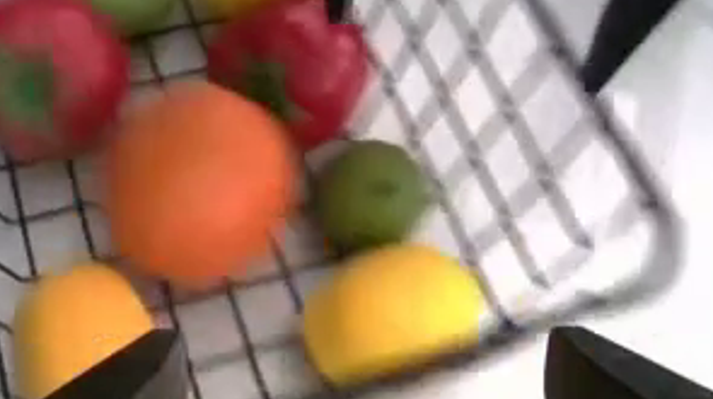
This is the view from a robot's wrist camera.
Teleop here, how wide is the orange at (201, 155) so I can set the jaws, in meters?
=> ~0.067 meters
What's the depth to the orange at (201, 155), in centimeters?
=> ~27.9 centimeters
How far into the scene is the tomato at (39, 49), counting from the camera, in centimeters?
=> ~31.1 centimeters
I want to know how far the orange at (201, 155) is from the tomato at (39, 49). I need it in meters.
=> ~0.088 meters
